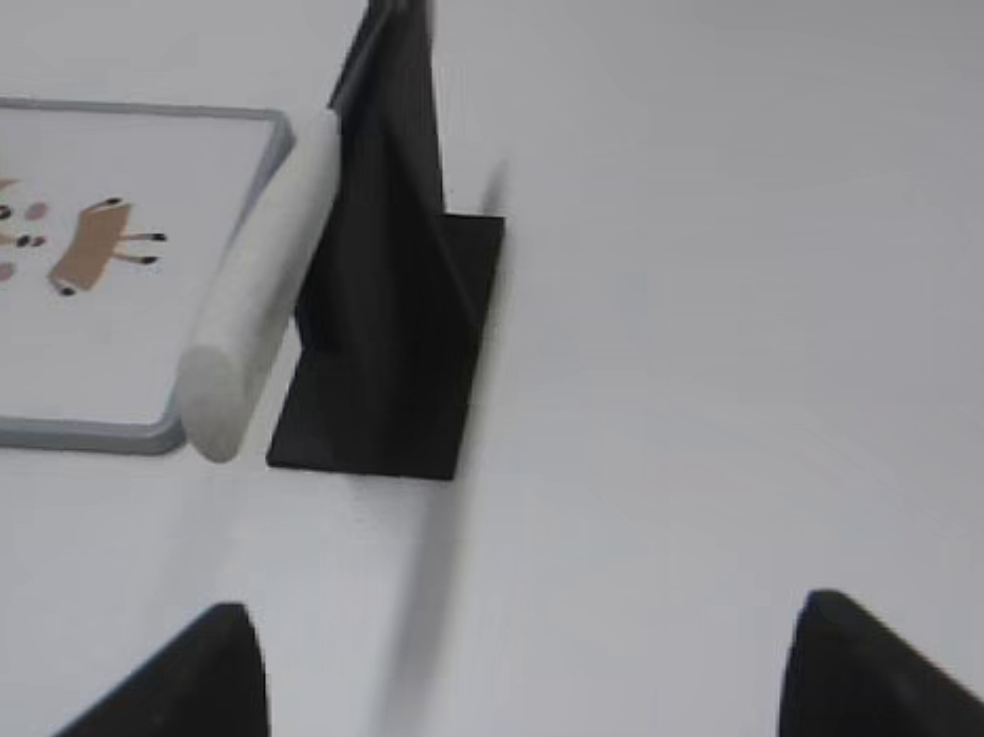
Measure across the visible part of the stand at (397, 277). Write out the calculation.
Actual span ≈ 17.3 cm
Edge pixels: (361, 474), (433, 87)
Span in pixels = √((433 − 361)² + (474 − 87)²) = 394 px
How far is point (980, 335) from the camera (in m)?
0.467
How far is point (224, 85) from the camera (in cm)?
58.1
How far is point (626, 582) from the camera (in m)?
0.399
